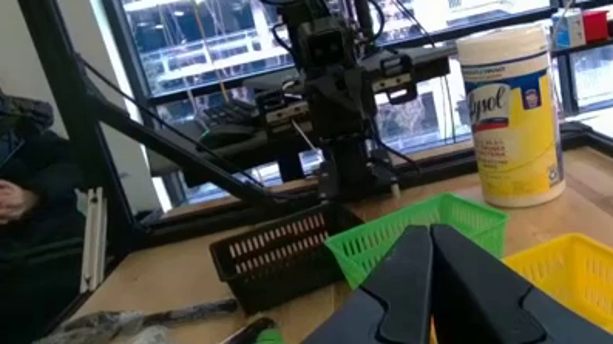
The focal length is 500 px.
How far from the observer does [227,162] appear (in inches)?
41.55

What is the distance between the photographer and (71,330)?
57.8 cm

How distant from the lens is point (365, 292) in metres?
0.073

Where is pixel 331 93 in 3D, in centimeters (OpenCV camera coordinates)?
(2.8, -8.4, 53.7)

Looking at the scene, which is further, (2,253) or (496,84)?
(2,253)

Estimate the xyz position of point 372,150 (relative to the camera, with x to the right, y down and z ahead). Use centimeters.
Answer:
(10.8, -3.4, 80.4)

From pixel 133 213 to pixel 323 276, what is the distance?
0.391 metres

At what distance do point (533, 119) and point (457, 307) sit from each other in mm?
533

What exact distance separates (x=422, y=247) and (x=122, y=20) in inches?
151.32

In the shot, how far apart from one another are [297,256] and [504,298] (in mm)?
467

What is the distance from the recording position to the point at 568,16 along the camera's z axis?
2.016 metres

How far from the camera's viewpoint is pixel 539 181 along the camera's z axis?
0.568 meters

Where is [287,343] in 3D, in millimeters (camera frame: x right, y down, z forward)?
(-14, 153, 462)

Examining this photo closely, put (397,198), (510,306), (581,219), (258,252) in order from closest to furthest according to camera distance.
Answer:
(510,306)
(581,219)
(258,252)
(397,198)

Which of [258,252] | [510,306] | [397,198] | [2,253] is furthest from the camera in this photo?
[2,253]

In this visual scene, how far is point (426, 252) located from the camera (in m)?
0.087

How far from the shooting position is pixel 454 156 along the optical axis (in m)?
0.787

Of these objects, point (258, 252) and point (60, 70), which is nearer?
point (258, 252)

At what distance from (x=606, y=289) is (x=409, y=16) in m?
3.266

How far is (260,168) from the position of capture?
3.648 feet

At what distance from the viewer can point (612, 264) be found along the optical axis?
1.134 ft

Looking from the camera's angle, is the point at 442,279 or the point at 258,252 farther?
the point at 258,252

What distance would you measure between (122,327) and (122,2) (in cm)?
340.9
